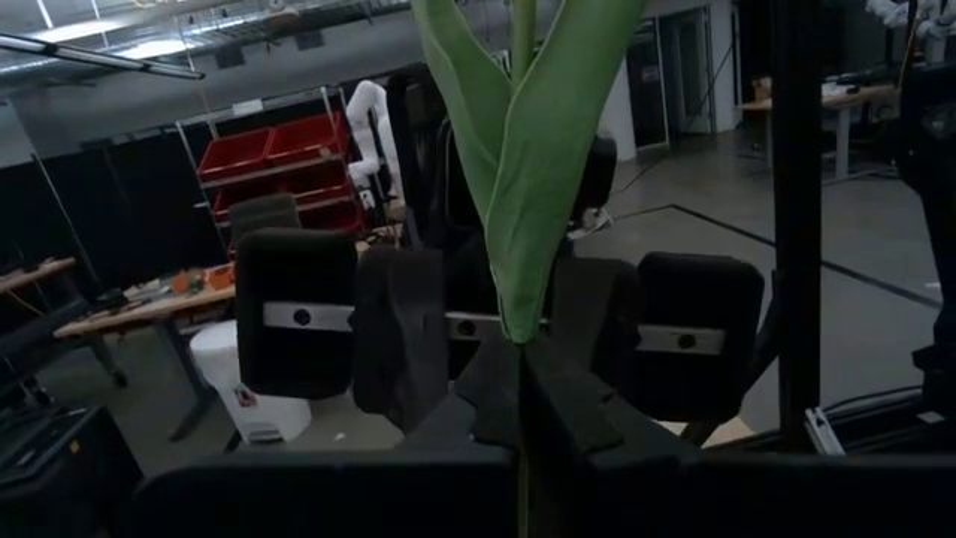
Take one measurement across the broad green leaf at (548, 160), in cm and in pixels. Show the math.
Real size ≈ 1.7 cm
Edges: (503, 146), (581, 171)
Size in the image = sqrt((581 - 503)^2 + (171 - 146)^2) = 82 px
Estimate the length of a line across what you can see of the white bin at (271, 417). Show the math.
Real size ≈ 69.6 cm
Edges: (197, 334), (291, 438)
Size in the image = sqrt((291 - 197)^2 + (438 - 334)^2) = 140 px
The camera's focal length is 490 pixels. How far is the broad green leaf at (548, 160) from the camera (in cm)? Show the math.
Depth = focal length * real size / size in the image = 490 * 1.7 / 82 = 10.2 cm
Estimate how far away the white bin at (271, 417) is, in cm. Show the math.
Depth = focal length * real size / size in the image = 490 * 69.6 / 140 = 243.6 cm
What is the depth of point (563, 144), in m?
0.099
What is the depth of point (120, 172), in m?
3.697
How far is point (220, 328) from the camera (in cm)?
239.6
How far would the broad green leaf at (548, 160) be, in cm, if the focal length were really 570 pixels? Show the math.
Depth = focal length * real size / size in the image = 570 * 1.7 / 82 = 11.8 cm
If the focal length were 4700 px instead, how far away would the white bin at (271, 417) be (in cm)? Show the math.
Depth = focal length * real size / size in the image = 4700 * 69.6 / 140 = 2336.6 cm
